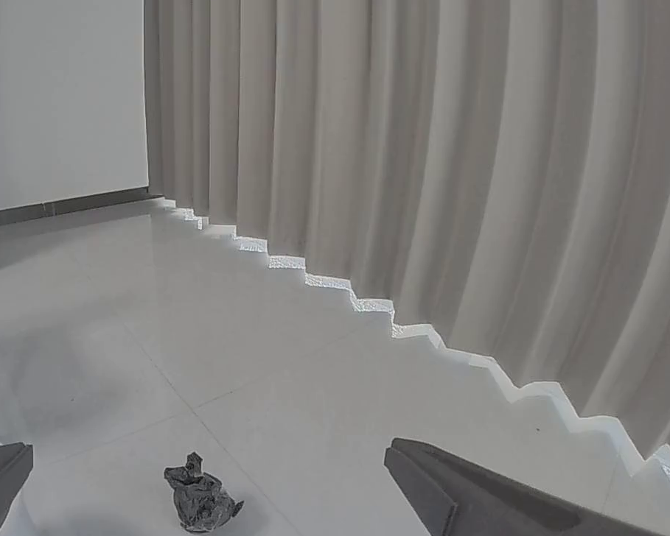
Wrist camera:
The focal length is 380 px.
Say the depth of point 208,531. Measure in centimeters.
about 54.3 cm
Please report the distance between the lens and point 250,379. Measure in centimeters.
about 92.2 cm
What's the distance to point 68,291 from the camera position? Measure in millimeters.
about 1130 mm
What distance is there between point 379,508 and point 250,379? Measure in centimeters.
about 43.2 cm
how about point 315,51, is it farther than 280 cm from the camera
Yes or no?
no
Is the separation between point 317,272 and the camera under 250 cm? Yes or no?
yes
